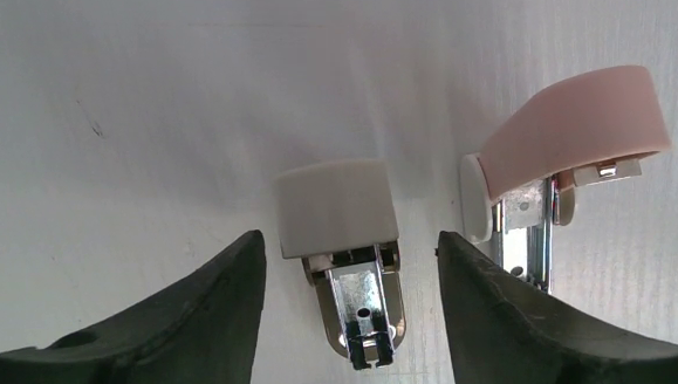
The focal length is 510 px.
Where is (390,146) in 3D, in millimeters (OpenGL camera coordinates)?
(16, 14, -155)

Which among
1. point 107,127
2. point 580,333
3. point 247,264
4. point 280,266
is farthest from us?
point 280,266

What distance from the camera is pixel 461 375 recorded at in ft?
0.380

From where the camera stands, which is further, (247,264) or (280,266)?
(280,266)

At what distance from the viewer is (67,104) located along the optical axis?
0.147m

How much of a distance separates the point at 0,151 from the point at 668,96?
0.203 m

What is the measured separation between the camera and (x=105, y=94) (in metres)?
0.146

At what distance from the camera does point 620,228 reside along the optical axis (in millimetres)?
170

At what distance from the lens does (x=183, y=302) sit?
3.62 inches

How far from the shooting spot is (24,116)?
14.8 cm

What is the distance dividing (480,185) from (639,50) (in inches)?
2.53

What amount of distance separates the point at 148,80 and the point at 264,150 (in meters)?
0.038

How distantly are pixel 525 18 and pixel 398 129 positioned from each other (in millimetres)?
48

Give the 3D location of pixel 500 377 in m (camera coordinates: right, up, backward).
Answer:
(0.027, -0.031, -0.084)

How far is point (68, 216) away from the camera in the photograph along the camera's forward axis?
0.526 ft

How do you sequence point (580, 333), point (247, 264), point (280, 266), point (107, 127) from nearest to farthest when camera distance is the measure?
1. point (580, 333)
2. point (247, 264)
3. point (107, 127)
4. point (280, 266)

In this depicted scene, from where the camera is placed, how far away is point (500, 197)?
5.10 inches

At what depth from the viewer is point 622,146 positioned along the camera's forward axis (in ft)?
0.275

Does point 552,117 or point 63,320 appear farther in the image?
point 63,320

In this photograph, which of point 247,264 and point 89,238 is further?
point 89,238

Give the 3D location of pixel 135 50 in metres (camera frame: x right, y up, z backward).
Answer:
(-0.057, 0.039, -0.142)

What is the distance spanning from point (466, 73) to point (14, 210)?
0.473ft

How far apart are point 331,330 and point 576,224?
90 millimetres
